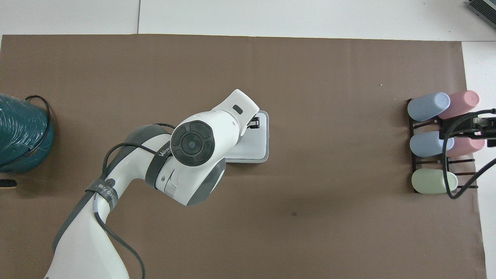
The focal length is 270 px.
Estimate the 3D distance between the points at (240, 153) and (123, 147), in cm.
35.1
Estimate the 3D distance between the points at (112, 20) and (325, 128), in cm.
83.0
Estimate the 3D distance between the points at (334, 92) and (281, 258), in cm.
56.7
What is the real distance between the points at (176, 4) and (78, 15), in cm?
34.7
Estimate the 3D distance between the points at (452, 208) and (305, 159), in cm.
49.3
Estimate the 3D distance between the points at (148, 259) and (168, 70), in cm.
61.4
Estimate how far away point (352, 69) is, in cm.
92.2
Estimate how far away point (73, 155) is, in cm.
85.8
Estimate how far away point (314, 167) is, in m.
0.872
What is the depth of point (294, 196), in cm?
85.6
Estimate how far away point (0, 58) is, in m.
0.926
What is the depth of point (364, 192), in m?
0.858
